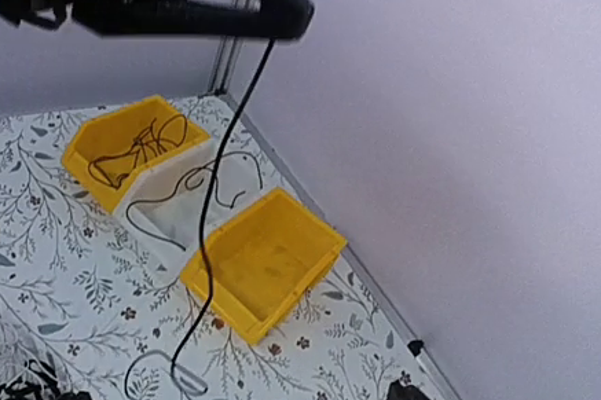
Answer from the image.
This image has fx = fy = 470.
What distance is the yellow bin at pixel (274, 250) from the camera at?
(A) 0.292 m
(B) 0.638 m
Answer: (B)
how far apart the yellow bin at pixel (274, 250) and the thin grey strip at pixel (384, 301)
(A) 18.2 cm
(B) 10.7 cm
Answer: (A)
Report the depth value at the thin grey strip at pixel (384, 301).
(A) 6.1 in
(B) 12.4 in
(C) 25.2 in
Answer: (C)
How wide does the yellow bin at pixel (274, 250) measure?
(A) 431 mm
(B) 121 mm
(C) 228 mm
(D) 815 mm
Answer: (B)
